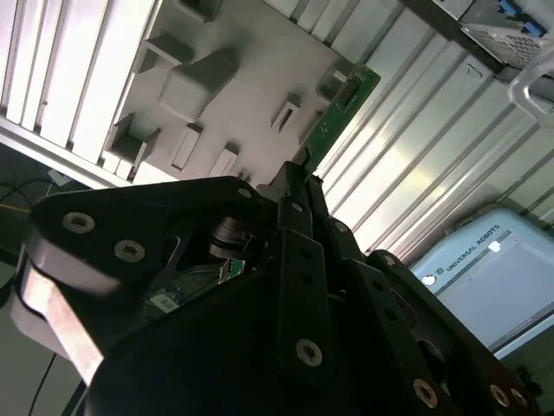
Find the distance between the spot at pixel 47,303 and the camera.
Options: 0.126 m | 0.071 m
0.071 m
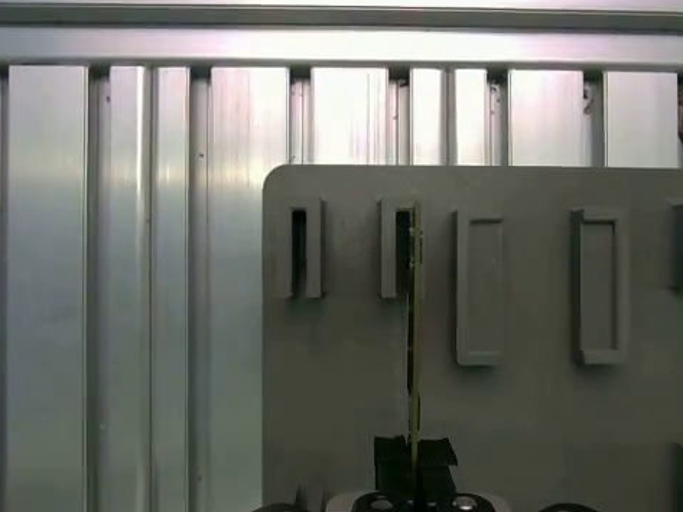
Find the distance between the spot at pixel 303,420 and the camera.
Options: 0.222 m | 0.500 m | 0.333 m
0.222 m
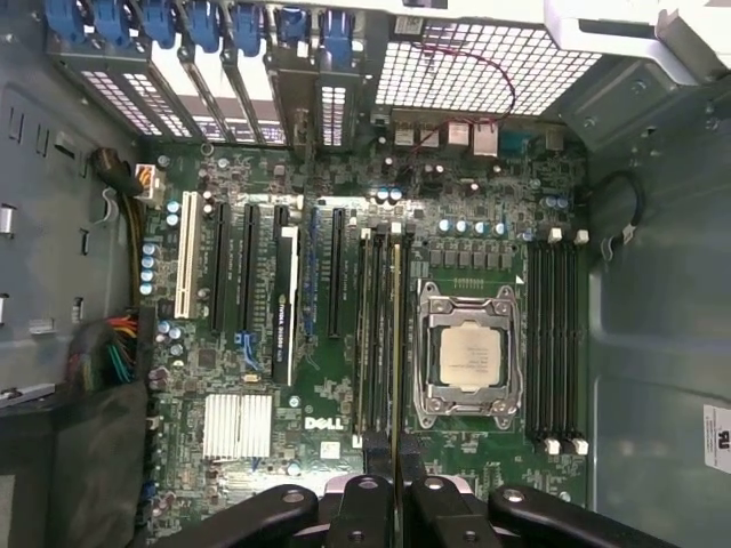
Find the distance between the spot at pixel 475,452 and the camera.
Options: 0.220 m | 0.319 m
0.319 m
